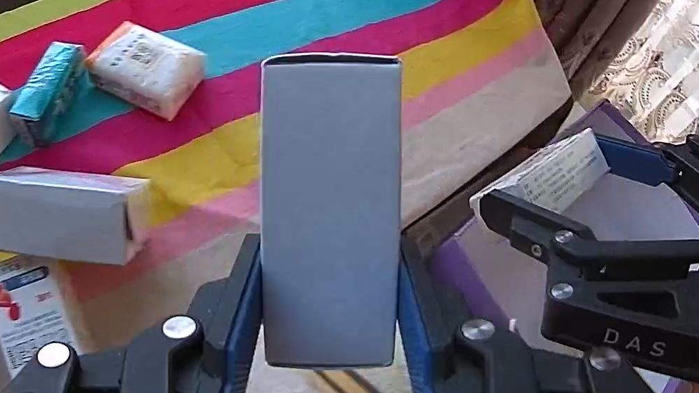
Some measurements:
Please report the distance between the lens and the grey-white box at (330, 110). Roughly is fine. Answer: ~11cm
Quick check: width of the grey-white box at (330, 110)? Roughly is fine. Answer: ~3cm
